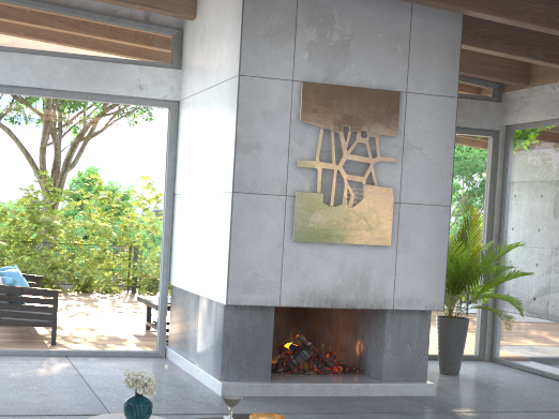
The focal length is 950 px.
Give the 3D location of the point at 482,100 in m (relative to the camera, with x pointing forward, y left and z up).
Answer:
(11.09, -2.32, 1.25)

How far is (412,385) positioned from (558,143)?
3359mm

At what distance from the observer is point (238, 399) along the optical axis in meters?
4.47

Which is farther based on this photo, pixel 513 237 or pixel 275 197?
pixel 513 237

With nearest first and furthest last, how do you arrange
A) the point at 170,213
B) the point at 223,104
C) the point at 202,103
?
the point at 223,104
the point at 202,103
the point at 170,213

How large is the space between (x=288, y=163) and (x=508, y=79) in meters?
3.64

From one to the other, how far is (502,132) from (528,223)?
3.87 feet

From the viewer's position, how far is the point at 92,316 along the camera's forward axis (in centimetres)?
966

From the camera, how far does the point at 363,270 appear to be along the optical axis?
27.3 ft

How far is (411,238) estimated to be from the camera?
27.8ft

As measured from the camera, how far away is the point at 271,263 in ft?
26.3

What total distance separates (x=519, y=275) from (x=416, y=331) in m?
1.72

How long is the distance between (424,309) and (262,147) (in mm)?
2077

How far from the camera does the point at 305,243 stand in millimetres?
8133

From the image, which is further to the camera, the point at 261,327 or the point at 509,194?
the point at 509,194

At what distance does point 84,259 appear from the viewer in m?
9.63

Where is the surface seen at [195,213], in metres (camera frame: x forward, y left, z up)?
(9.03, 0.80, -0.04)

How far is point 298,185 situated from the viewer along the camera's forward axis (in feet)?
26.6

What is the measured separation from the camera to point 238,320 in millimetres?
8069

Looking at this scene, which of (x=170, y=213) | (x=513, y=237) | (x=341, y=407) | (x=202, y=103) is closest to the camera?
(x=341, y=407)

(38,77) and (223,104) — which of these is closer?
(223,104)

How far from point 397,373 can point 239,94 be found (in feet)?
9.45

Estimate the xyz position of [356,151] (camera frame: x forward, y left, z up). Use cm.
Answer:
(824, -66, 49)
